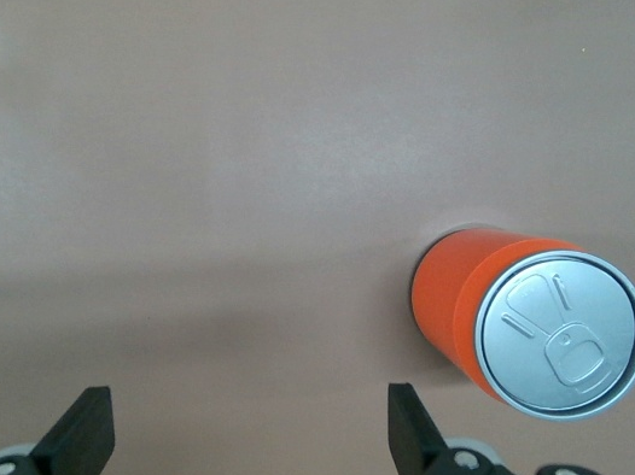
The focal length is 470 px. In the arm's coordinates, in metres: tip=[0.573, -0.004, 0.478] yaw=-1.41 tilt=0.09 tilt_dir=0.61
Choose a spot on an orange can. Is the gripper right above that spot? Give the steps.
Orange can: at (542, 322)
Where the gripper would land: (285, 253)
Gap right in the picture ≈ 0.250 m
Gap up in the picture ≈ -0.050 m
Picture right, in the arm's axes = (cos(yaw), sin(yaw)) = (cos(-1.41), sin(-1.41)) = (0.160, -0.987)
Picture up, in the arm's axes = (-sin(yaw), cos(yaw)) = (0.987, 0.160)
Move = gap right × picture right + gap up × picture up = 0.250 × (0.160, -0.987) + (-0.050) × (0.987, 0.160) = (-0.009, -0.255) m
Target = tip + move = (0.573, -0.004) + (-0.009, -0.255) = (0.564, -0.259) m
Length of the move = √((-0.009)² + (-0.255)²) = 0.255 m
Lined up (within 0.02 m)? 0.255 ≥ 0.02, so no
